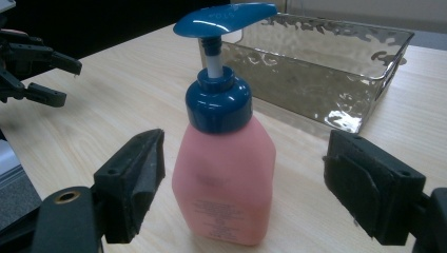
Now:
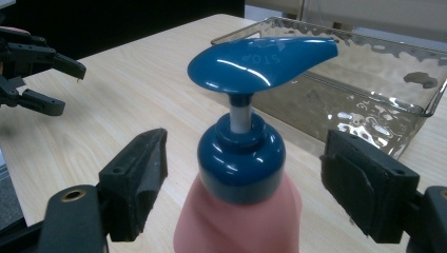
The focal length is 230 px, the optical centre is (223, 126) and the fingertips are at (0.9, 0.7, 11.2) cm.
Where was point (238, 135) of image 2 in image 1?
[214, 79]
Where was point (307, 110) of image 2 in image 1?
[284, 88]
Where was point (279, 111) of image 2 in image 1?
[262, 93]
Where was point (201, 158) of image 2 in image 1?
[189, 102]
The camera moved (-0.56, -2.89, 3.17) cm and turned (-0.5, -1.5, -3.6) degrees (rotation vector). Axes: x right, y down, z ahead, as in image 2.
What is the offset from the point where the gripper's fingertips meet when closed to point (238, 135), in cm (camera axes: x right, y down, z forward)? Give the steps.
In image 1: (214, 79)
Lens distortion: small
Corrected for the turn = (214, 79) rotated by (0.5, 1.5, 3.6) degrees = (223, 77)
Disparity in y = 77 - 135 = -58 px
Pixels from centre = 77 - 126 = -49 px
Depth = (focal length × move down - pixels from centre × move ahead) / disparity = (230 × (-2.89) - (-49) × 3.17) / (-58) = (-664.7 - (-155.33)) / (-58) = -509.37 / (-58) = 8.8 cm
Right of the camera = (x - centre x) × depth / focal length = (238 - 223) × 8.8 / 230 = 0.6 cm
Down from the camera = (y - centre y) × depth / focal length = (135 - 126) × 8.8 / 230 = 0.3 cm
Offset = (right, down, depth) - fingertips = (0.6, 0.3, 8.8) - (0.9, 0.7, 11.2) = (-0.3, -0.4, -2.4) cm
Between the fingers? maybe
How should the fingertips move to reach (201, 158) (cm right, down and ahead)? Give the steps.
In image 1: (189, 102)
Lens distortion: small
Corrected for the turn = (189, 102) rotated by (0.5, 1.5, 3.6) degrees = (197, 98)
Disparity in y = 98 - 158 = -60 px
Pixels from centre = 98 - 126 = -28 px
Depth = (focal length × move down - pixels from centre × move ahead) / disparity = (230 × (-2.89) - (-28) × 3.17) / (-60) = (-664.7 - (-88.76)) / (-60) = -575.94 / (-60) = 9.6 cm
Right of the camera = (x - centre x) × depth / focal length = (201 - 223) × 9.6 / 230 = -0.9 cm
Down from the camera = (y - centre y) × depth / focal length = (158 - 126) × 9.6 / 230 = 1.3 cm
Offset = (right, down, depth) - fingertips = (-0.9, 1.3, 9.6) - (0.9, 0.7, 11.2) = (-1.8, 0.6, -1.6) cm
Between the fingers? yes
